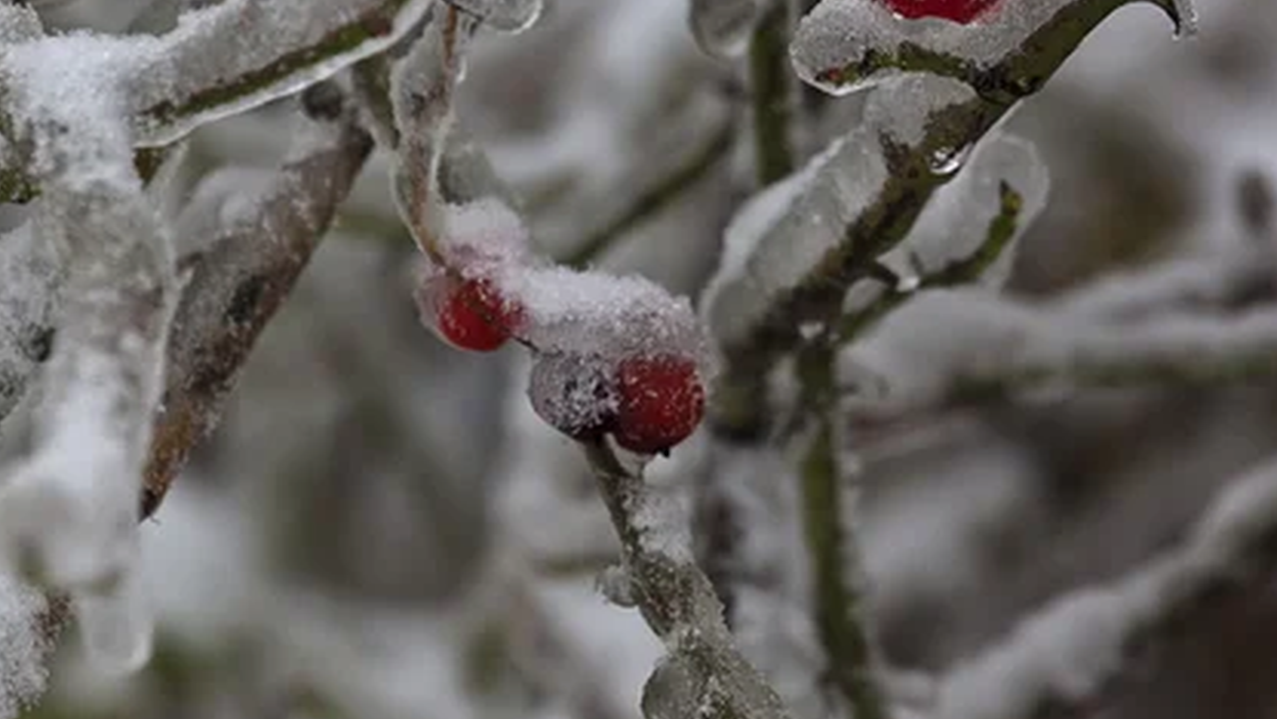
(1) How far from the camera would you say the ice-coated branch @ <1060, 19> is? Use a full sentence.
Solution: Along the camera's viewing axis, the ice-coated branch @ <1060, 19> is 19.7 cm out.
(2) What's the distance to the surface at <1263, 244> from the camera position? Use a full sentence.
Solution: In camera coordinates, the surface at <1263, 244> has a depth of 38.3 cm.
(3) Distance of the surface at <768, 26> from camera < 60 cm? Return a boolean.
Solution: True
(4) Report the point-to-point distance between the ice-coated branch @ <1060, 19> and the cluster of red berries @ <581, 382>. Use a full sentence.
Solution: Going straight from the ice-coated branch @ <1060, 19> to the cluster of red berries @ <581, 382> covers 4.0 cm.
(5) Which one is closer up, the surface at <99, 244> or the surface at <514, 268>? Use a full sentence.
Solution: Between the surface at <99, 244> and the surface at <514, 268>, the one closer to the camera is the surface at <99, 244>.
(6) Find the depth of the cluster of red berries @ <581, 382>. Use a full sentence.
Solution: Along the camera's viewing axis, the cluster of red berries @ <581, 382> is 20.9 cm out.
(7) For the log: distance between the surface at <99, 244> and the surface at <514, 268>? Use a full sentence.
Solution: The distance of the surface at <99, 244> from the surface at <514, 268> is about 4.6 cm.
